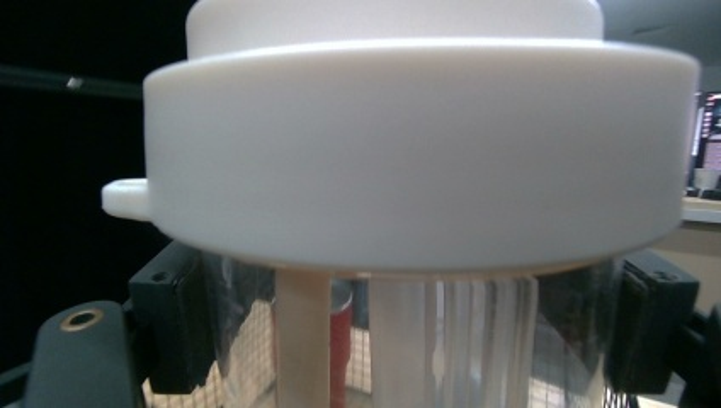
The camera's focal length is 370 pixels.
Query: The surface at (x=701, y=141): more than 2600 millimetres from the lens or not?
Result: no
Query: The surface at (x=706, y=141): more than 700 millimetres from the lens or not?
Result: yes
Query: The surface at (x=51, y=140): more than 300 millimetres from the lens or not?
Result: yes
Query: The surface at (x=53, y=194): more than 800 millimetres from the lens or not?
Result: no
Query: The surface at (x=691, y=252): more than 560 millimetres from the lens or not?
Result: yes
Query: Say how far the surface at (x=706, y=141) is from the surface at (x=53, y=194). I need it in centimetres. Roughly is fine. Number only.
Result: 221
